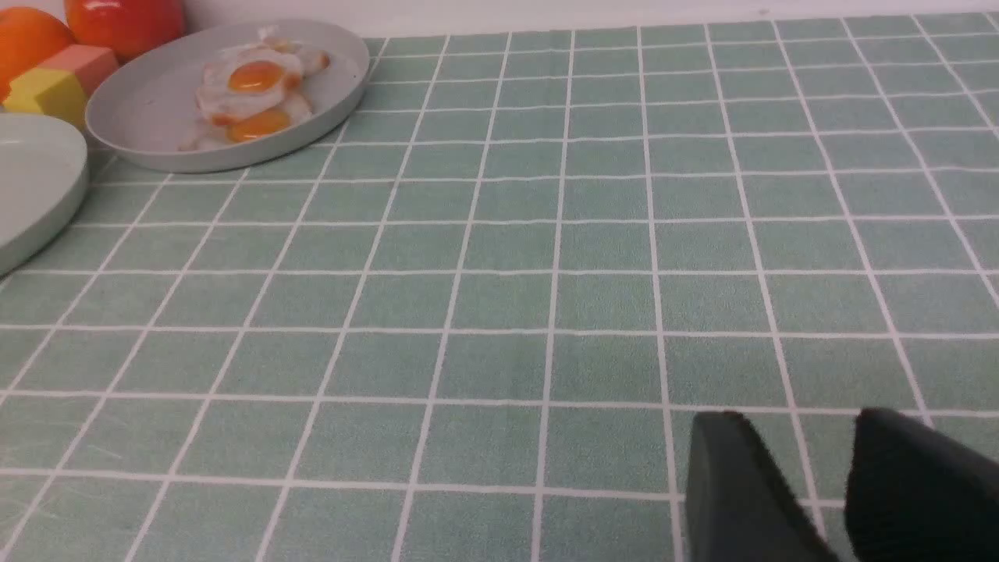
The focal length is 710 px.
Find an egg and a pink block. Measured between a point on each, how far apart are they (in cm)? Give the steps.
Egg: at (251, 79), depth ≈ 47.9 cm
Pink block: at (88, 61), depth ≈ 48.8 cm
Difference across the image ≈ 11.7 cm
Depth difference = 48.8 - 47.9 = 0.9 cm
Distance = sqrt(difference across the image^2 + depth difference^2) = sqrt(11.7^2 + 0.9^2) = 11.7 cm
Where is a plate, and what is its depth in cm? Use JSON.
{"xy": [140, 108], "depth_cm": 49.1}
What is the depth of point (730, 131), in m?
0.423
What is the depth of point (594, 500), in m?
0.255
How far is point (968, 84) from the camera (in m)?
0.438
